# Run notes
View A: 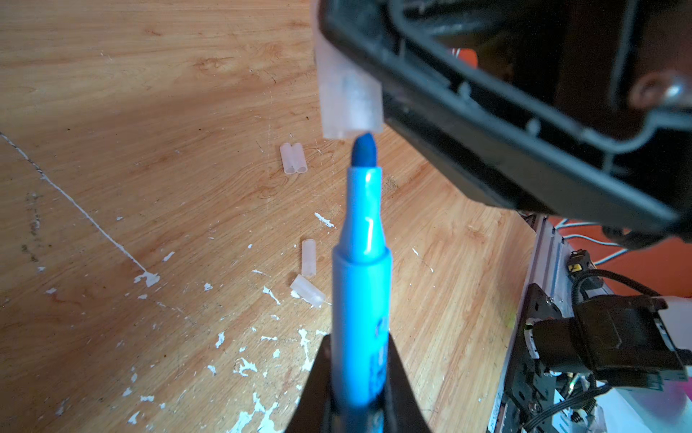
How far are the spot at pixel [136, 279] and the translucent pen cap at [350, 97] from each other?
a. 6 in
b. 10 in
b
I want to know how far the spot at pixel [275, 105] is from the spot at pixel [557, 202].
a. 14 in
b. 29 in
a
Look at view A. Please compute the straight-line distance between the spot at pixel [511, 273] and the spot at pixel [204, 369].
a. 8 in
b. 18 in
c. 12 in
b
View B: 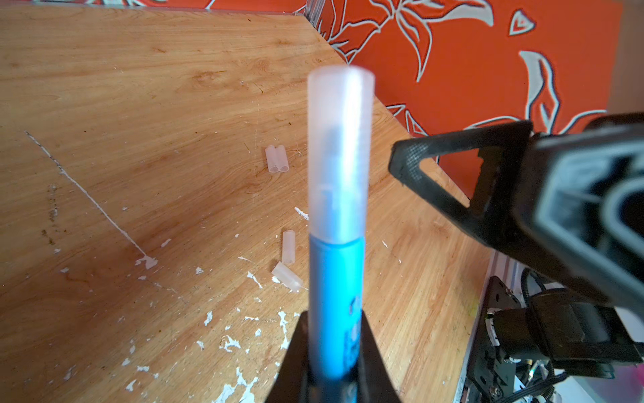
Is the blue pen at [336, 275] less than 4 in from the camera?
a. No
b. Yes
b
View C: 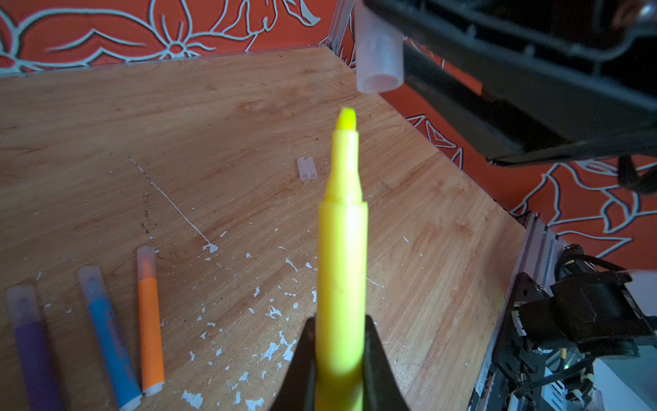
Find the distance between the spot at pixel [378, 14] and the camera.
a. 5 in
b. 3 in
b
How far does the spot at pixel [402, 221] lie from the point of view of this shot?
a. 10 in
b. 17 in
b
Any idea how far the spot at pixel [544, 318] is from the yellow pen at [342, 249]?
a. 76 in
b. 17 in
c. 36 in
b
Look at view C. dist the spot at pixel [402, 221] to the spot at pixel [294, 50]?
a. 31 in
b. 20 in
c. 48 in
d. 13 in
b
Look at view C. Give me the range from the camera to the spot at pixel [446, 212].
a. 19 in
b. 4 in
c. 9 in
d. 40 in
a
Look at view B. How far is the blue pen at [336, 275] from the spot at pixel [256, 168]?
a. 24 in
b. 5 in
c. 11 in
c
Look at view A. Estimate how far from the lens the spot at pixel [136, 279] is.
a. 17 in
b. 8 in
b
